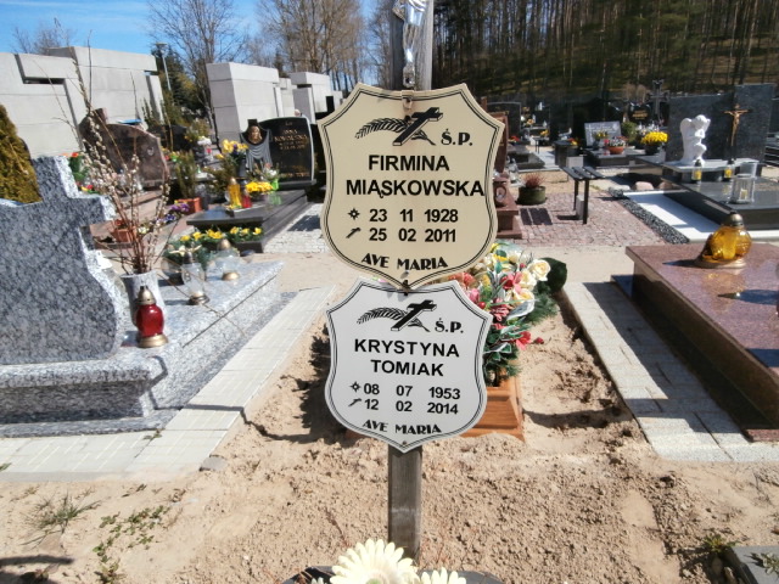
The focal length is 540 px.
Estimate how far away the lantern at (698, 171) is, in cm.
660.2
